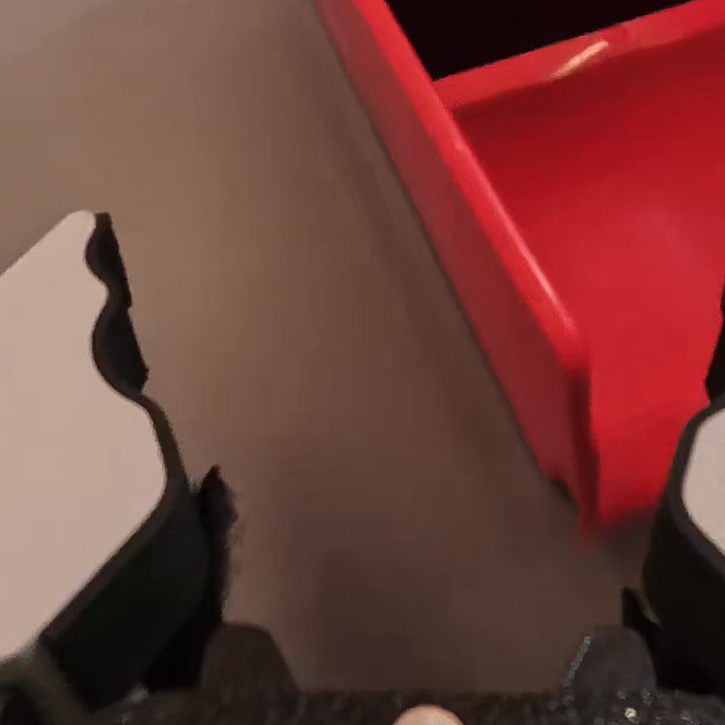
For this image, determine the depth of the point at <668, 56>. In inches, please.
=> 9.1 inches
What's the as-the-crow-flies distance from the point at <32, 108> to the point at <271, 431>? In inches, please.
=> 6.0 inches
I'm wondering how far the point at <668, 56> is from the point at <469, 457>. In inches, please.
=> 6.2 inches
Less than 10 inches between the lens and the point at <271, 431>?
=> yes
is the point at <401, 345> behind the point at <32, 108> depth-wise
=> no
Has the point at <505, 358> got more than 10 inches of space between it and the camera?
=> no
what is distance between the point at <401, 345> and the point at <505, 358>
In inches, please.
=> 2.2 inches
